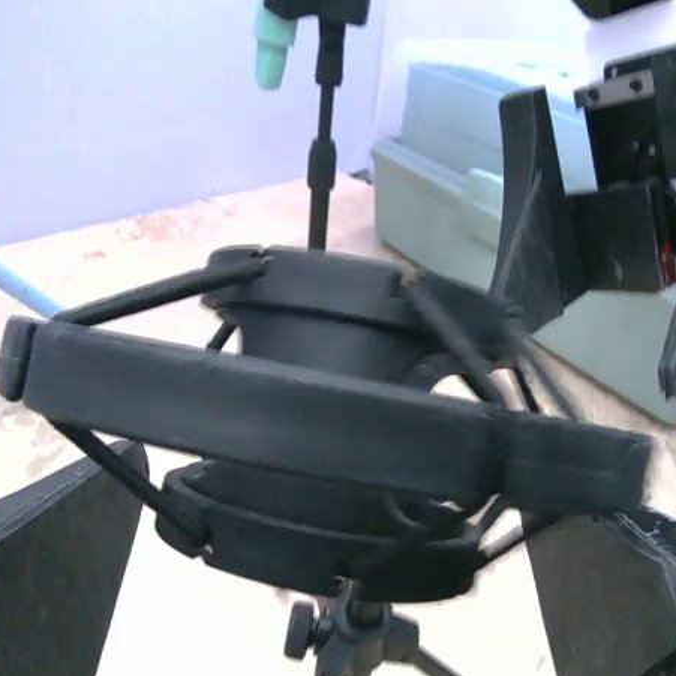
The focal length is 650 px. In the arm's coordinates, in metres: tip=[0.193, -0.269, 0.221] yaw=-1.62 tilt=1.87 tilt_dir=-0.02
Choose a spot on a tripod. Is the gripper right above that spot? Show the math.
Tripod: at (360, 639)
Where the gripper would land: below the picture
Gap right in the picture ≈ 0.016 m
Gap up in the picture ≈ 0.035 m
Picture right, in the arm's axes = (cos(yaw), sin(yaw)) = (cos(-1.62), sin(-1.62)) = (-0.049, -0.999)
Picture up, in the arm's axes = (-sin(yaw), cos(yaw)) = (0.999, -0.049)
Move = gap right × picture right + gap up × picture up = 0.016 × (-0.049, -0.999) + 0.035 × (0.999, -0.049) = (0.034, -0.018) m
Goal = tip + move = (0.193, -0.269) + (0.034, -0.018) = (0.227, -0.287) m
Distance to move = √(0.034² + (-0.018)²) = 0.038 m
Lined up (within 0.02 m)? 0.038 ≥ 0.02, so no
